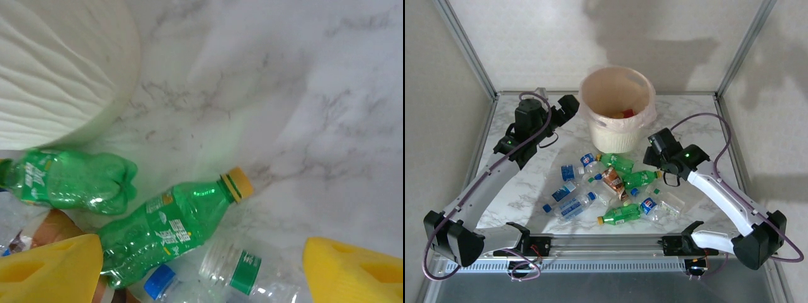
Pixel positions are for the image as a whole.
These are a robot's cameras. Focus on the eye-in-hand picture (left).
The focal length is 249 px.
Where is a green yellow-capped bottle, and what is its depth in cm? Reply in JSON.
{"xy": [170, 231], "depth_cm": 21.1}
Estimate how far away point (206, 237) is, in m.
0.222
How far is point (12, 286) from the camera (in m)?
0.059
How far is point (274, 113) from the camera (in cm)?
26.5
